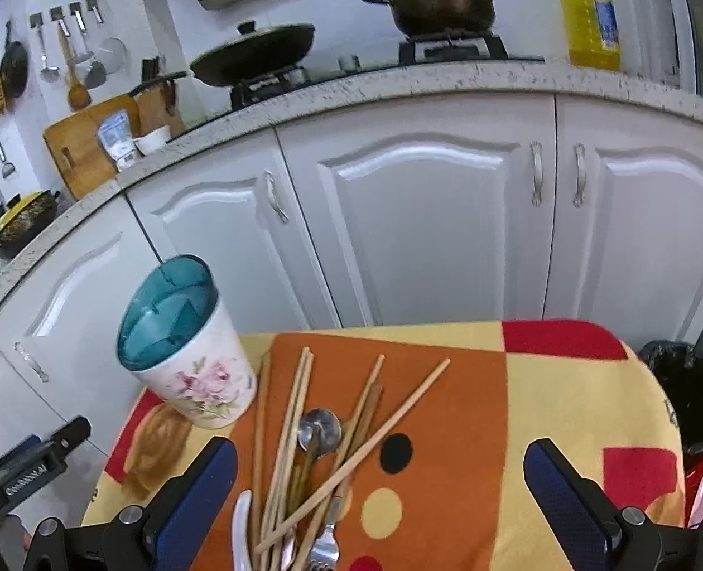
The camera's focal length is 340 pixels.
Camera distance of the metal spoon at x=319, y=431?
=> From the viewpoint of this photo, the metal spoon at x=319, y=431 is 10.8 in away.
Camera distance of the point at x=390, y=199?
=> From the viewpoint of this photo, the point at x=390, y=199 is 22.4 in away.
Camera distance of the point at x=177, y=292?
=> From the viewpoint of this photo, the point at x=177, y=292 is 13.2 in away.
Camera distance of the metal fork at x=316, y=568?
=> From the viewpoint of this photo, the metal fork at x=316, y=568 is 7.2 in away.
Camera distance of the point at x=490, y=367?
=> From the viewpoint of this photo, the point at x=490, y=367 is 11.5 in away.
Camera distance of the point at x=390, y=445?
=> From the viewpoint of this photo, the point at x=390, y=445 is 10.1 in away.
